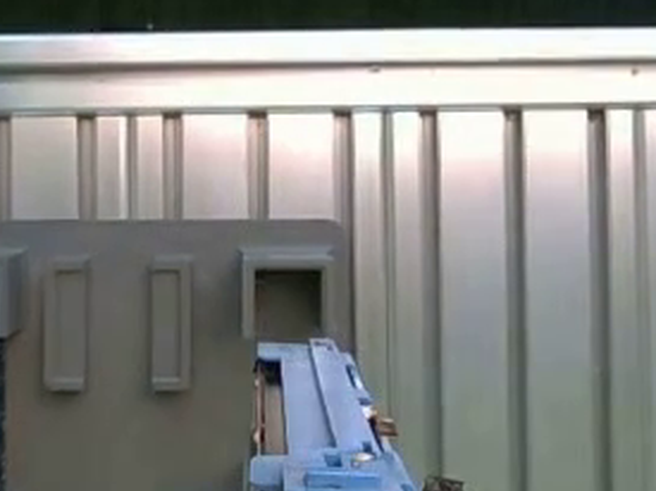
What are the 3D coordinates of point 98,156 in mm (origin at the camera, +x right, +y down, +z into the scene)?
(-106, -41, 430)

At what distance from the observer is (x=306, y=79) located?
1.428 ft

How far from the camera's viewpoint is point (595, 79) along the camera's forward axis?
445 millimetres

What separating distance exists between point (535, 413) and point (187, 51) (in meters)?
0.234

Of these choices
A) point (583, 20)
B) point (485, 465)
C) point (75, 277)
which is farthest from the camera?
point (583, 20)

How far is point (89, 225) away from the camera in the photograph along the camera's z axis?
424 mm

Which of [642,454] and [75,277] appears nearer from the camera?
[75,277]

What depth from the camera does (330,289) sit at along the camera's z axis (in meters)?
0.402

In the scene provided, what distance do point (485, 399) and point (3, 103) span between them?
0.262 m

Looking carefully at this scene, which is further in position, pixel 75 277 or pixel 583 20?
pixel 583 20

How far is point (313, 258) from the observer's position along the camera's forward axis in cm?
40.2

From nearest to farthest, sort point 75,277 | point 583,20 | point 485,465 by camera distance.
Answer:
point 75,277 < point 485,465 < point 583,20

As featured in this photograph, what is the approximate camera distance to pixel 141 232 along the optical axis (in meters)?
0.424

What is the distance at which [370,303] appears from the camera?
0.446 m

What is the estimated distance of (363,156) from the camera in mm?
441

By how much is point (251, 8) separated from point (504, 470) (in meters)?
0.882

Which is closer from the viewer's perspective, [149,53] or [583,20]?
[149,53]

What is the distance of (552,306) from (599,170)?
0.068 meters

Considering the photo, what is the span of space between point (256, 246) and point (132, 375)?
0.264 feet

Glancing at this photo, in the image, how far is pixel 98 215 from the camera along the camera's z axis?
430mm

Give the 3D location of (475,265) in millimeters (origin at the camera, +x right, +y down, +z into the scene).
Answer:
(68, 9, 449)

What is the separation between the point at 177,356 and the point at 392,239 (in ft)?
0.367

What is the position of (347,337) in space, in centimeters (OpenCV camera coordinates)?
(0.8, 4.2, 44.7)
